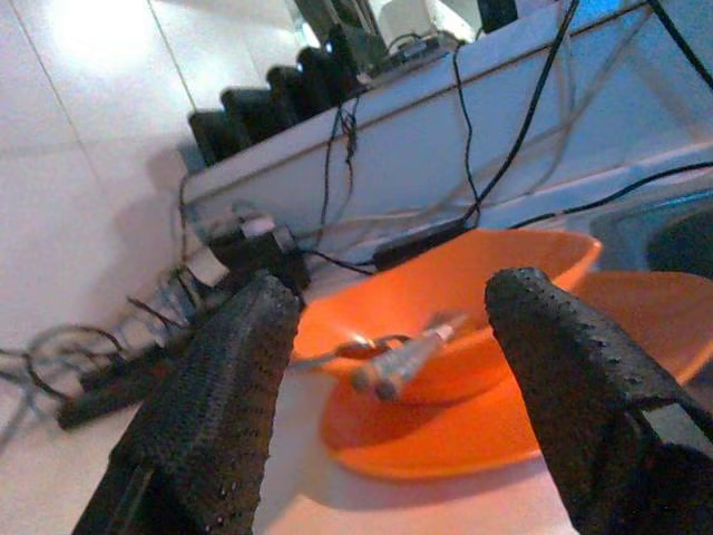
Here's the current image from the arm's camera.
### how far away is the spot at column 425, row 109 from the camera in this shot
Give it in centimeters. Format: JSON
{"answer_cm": 57.9}

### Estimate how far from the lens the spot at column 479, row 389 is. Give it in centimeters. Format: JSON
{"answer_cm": 25.1}

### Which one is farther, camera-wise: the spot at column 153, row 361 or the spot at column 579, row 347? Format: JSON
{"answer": "spot at column 153, row 361"}

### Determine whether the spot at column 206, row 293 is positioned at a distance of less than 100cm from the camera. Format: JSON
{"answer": true}

